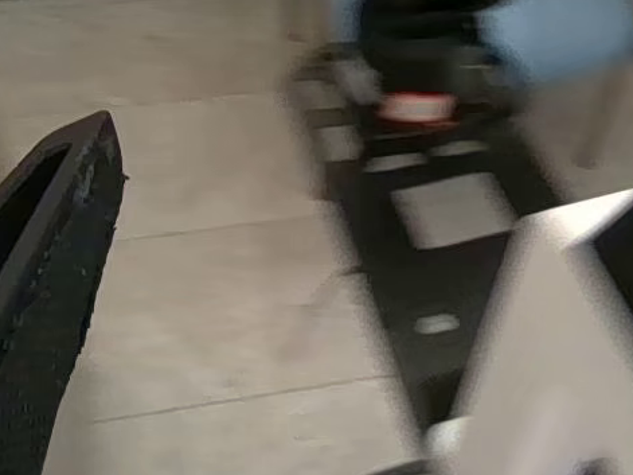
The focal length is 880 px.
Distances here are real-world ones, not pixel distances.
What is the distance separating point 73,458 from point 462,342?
0.98 m

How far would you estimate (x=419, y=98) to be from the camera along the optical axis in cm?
58.3

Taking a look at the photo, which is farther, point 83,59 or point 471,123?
point 83,59

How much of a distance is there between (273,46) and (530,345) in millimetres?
1683

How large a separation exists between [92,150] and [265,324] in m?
1.41

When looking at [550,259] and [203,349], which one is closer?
[550,259]

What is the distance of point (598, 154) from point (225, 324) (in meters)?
0.83

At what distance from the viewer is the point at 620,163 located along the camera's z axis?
68.60 inches

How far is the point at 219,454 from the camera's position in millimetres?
1372

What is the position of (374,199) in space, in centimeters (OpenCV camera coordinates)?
(3.9, -2.6, 58.3)

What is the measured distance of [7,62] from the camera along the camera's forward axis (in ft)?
6.09

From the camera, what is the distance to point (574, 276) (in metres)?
0.28

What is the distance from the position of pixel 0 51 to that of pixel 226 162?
56.8 cm

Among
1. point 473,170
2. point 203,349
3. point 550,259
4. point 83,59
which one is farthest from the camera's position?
point 83,59

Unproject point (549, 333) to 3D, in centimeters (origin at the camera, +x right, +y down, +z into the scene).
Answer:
(8.3, 3.3, 31.1)

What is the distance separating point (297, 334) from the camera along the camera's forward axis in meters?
1.50

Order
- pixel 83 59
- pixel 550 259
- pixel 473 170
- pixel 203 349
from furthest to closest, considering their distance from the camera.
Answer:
1. pixel 83 59
2. pixel 203 349
3. pixel 473 170
4. pixel 550 259

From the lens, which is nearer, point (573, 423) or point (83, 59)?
point (573, 423)

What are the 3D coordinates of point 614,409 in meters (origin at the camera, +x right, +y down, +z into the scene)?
(0.095, 0.054, 0.277)

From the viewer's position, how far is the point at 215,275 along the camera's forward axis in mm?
1564

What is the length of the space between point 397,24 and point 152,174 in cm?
120.5

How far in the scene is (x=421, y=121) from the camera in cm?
59.4

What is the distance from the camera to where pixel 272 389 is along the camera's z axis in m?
1.44
